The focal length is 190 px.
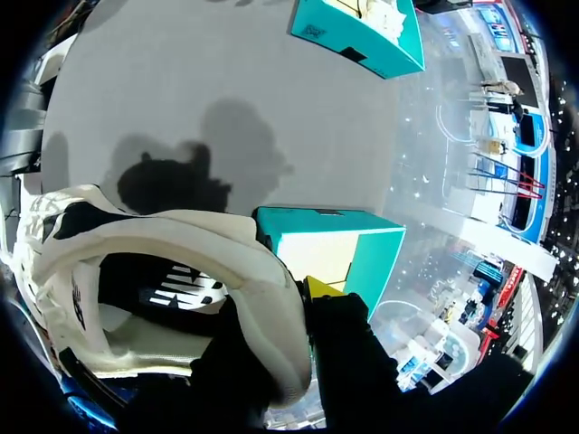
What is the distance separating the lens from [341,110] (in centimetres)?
39.3

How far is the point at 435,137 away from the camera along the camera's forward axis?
1.876 feet

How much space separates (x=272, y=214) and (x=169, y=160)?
219 millimetres

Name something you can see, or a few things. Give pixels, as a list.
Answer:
- sneaker (173, 262)

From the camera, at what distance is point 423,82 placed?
1.564 feet

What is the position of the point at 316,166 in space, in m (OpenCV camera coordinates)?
(0.054, -0.092, 0.408)

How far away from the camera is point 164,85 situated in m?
0.241

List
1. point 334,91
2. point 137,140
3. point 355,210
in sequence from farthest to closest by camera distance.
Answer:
point 355,210
point 334,91
point 137,140

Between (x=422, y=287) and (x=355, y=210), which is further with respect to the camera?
(x=422, y=287)

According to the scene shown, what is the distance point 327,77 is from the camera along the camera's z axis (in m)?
0.356

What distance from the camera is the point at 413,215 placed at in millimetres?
618

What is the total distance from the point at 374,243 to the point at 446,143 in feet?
2.126

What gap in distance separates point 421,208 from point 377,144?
0.368m

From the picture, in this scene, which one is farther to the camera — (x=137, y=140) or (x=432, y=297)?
(x=432, y=297)

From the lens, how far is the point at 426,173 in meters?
0.591

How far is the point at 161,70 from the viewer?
226 millimetres

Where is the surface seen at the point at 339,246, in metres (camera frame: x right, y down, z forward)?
(0.126, 0.098, 0.486)

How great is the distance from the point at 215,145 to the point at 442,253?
129.7cm
